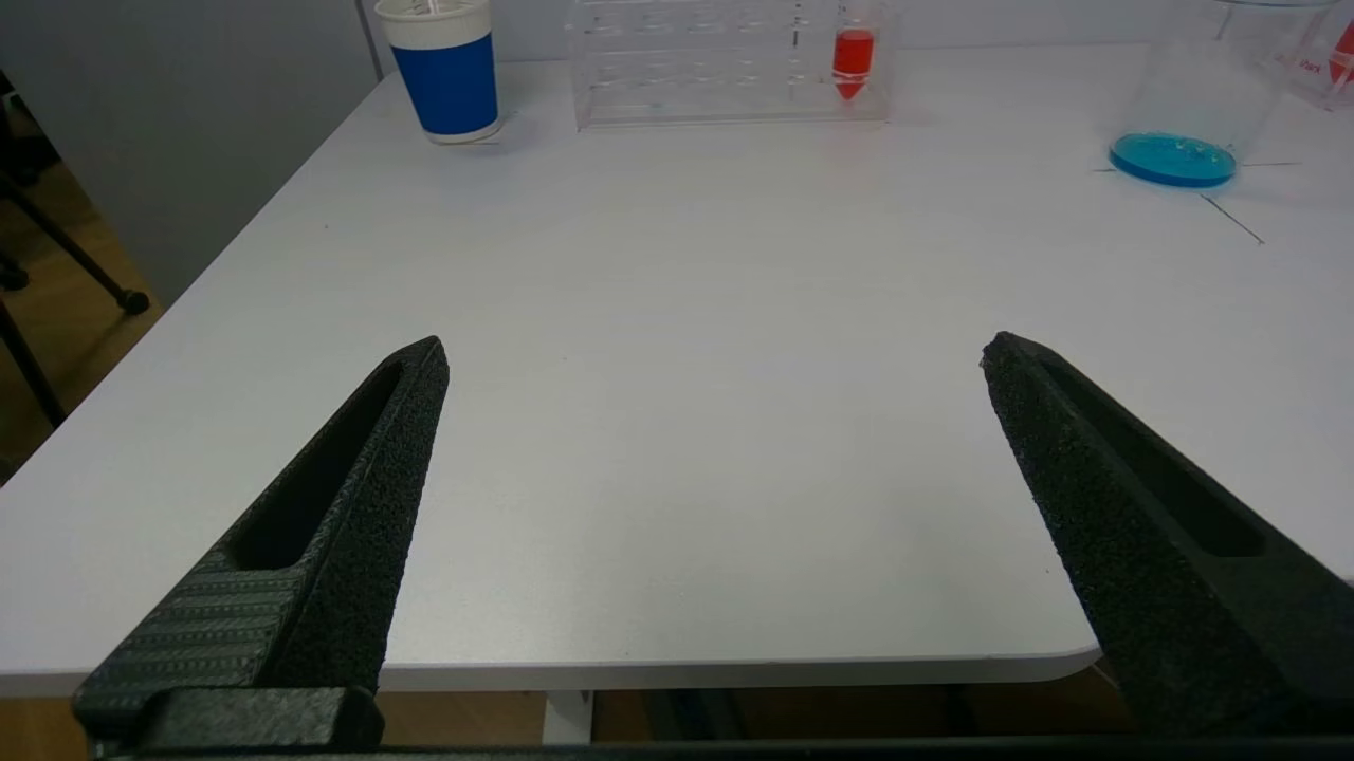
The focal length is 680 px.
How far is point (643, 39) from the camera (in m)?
0.610
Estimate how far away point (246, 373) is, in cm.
32.4
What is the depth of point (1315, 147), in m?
0.451
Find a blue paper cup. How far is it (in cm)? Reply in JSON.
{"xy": [439, 38], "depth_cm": 46.0}
